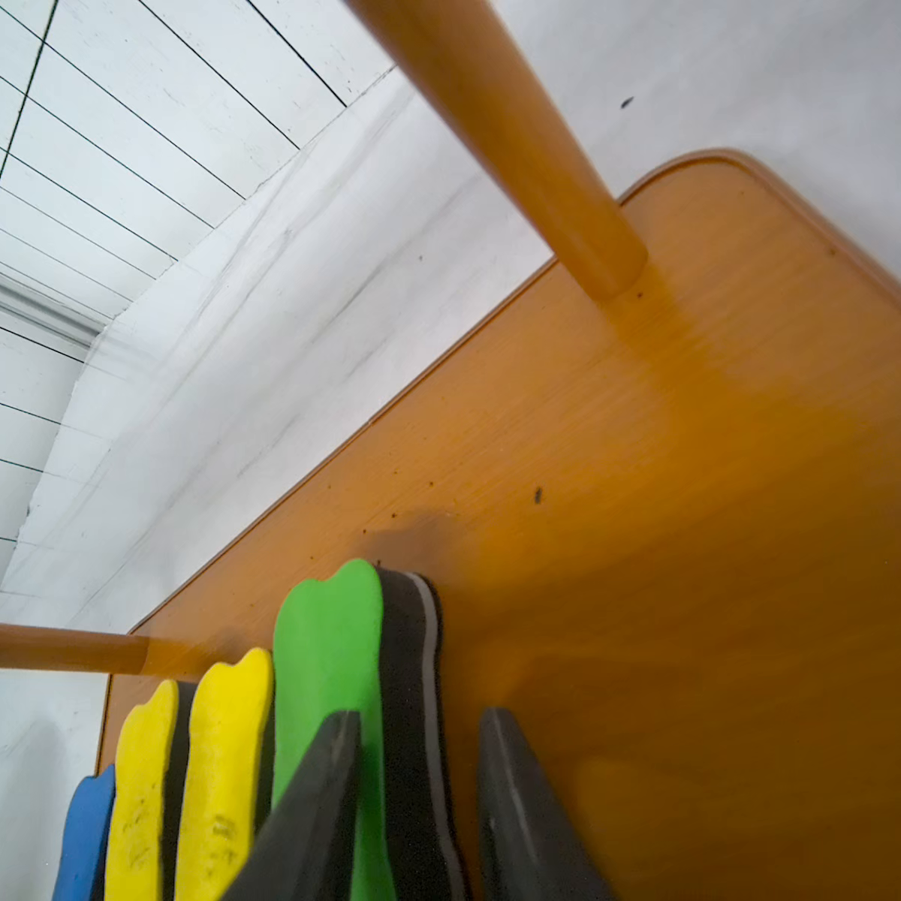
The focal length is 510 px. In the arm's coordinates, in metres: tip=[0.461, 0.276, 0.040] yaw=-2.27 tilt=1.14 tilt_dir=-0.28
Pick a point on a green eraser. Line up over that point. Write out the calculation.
Green eraser: at (325, 663)
Going straight down, the gripper lands at: (422, 738)
Gap right in the image ~ -0.020 m
Gap up in the image ~ 0.013 m
Image right, in the arm's axes = (cos(yaw), sin(yaw)) = (cos(-2.27), sin(-2.27)) = (-0.644, -0.765)
Image up, in the arm's axes = (-sin(yaw), cos(yaw)) = (0.765, -0.644)
Move = gap right * image right + gap up * image up = -0.020 * (-0.644, -0.765) + 0.013 * (0.765, -0.644) = (0.023, 0.007) m
Goal = tip + move = (0.461, 0.276) + (0.023, 0.007) = (0.484, 0.283) m
Distance to move = sqrt(0.023**2 + 0.007**2) = 0.024 m
Lined up before moving (within 0.02 m)? 0.024 >= 0.02, so no
